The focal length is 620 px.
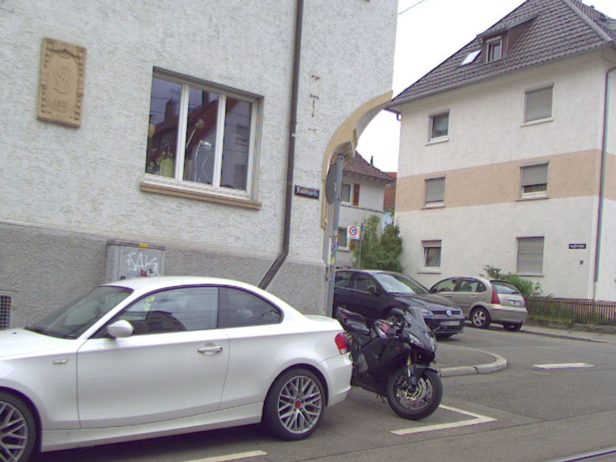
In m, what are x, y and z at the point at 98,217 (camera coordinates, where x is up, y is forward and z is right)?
(0.19, 8.41, -2.94)

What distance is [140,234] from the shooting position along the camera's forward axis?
8.79 metres

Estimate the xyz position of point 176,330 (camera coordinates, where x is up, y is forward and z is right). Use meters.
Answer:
(-0.77, 4.87, -1.06)

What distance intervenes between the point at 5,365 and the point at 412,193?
27.7m

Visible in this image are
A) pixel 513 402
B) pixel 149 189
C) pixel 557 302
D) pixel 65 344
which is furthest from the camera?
pixel 557 302

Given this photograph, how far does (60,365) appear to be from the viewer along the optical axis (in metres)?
4.23

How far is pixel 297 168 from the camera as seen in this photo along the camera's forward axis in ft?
35.2

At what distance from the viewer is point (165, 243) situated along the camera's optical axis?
29.5 feet

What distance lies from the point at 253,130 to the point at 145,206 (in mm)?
2409

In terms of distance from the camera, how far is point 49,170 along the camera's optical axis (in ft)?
26.2

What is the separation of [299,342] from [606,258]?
22.4 metres

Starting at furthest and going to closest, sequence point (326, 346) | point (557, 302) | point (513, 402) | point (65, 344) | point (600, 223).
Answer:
point (600, 223), point (557, 302), point (513, 402), point (326, 346), point (65, 344)

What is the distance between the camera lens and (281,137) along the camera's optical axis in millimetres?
10477

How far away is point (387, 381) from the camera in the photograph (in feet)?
22.3

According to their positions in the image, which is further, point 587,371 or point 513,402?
point 587,371

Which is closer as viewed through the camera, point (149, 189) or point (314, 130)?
point (149, 189)

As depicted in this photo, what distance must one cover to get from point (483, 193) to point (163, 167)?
2062 cm

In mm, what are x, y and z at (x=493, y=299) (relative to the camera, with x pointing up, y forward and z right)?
(-1944, 18795, 5239)

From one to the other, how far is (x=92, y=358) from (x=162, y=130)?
33.0ft

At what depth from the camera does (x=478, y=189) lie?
27898 millimetres

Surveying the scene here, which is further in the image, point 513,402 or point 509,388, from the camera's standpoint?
point 509,388

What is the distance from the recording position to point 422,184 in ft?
99.9

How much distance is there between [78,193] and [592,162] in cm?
2113
